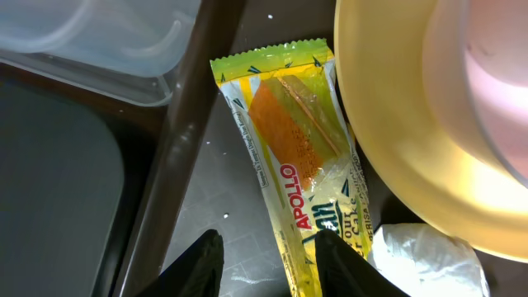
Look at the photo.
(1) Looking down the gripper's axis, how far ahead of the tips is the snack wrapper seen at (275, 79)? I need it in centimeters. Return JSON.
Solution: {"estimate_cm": 5.1}
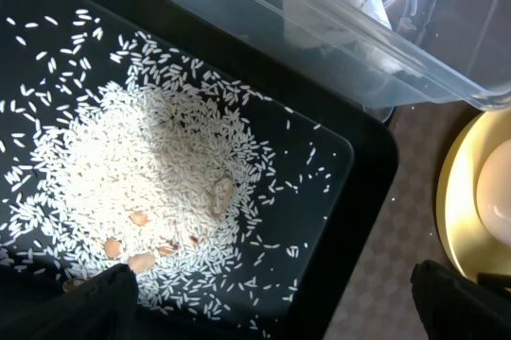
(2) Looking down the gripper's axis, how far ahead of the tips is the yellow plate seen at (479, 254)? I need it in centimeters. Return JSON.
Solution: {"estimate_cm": 14.2}
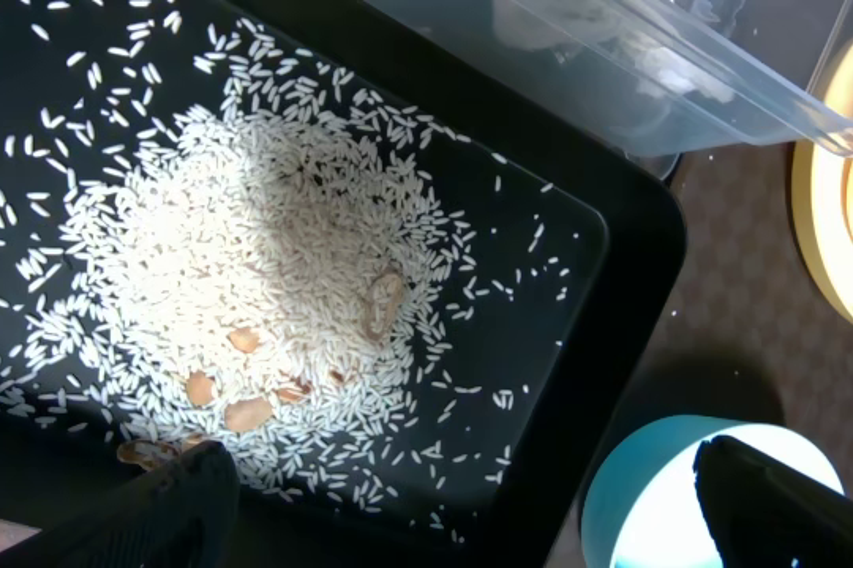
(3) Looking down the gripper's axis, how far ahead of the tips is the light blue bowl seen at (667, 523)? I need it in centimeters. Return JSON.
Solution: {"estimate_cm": 10.6}
